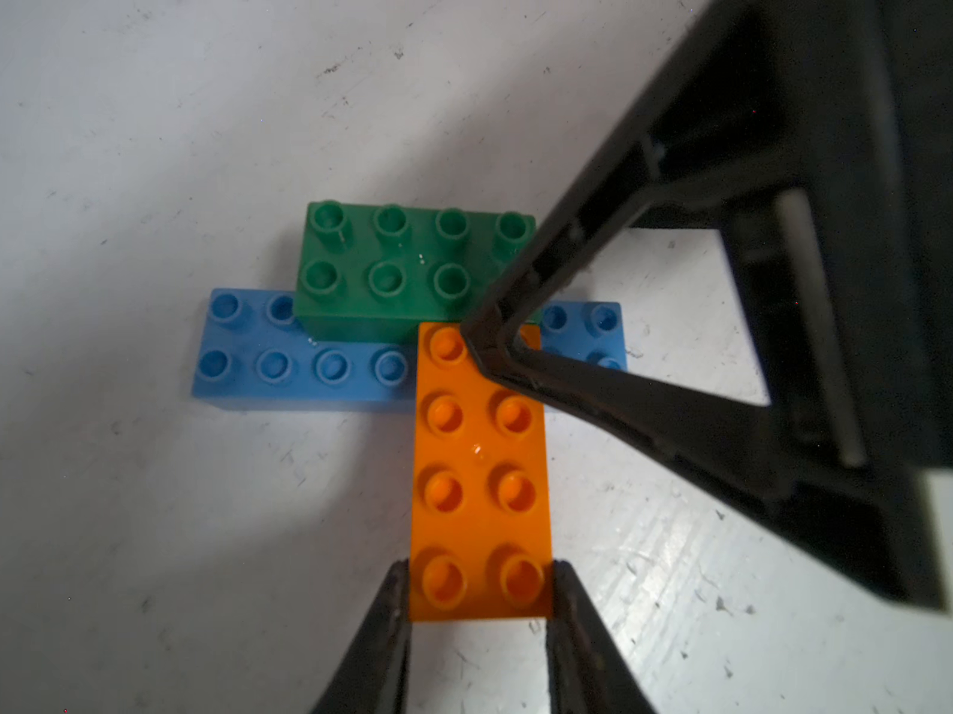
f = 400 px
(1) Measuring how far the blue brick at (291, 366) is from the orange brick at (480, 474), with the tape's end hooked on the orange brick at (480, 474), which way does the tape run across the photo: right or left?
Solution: Left.
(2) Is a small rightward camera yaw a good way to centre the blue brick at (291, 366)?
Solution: No.
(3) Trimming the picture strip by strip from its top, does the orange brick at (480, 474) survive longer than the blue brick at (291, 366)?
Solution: Yes.
